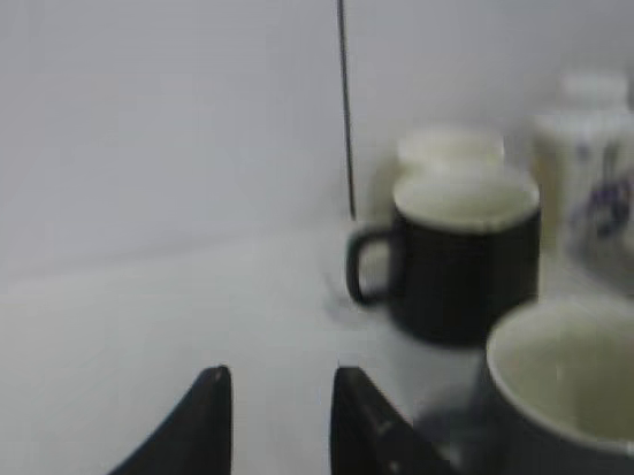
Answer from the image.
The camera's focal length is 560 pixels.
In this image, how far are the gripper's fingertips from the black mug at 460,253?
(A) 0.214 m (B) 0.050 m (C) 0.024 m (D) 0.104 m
(A)

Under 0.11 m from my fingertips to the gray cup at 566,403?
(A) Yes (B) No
(B)

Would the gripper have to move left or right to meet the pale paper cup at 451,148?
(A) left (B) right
(B)

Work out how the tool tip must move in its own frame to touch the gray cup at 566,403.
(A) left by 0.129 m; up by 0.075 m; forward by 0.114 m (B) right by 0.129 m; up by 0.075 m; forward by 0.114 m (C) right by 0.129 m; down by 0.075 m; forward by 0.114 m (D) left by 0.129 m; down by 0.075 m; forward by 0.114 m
(C)

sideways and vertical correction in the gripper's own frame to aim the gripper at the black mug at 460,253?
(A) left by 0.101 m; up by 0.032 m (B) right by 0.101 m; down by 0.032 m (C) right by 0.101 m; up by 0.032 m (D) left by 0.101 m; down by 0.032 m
(B)

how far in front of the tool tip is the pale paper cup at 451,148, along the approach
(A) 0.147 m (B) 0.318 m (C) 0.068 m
(B)

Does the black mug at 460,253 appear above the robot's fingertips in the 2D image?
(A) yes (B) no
(A)

